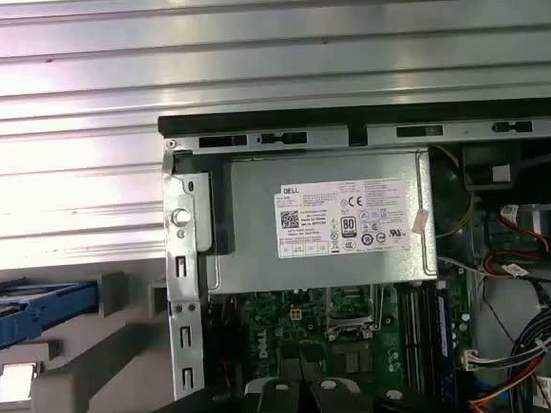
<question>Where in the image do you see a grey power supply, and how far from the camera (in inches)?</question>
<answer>(257, 269), 8.6 in</answer>
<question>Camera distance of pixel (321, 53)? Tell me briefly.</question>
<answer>Estimated at 15.5 in.</answer>
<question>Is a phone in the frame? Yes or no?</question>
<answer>No.</answer>
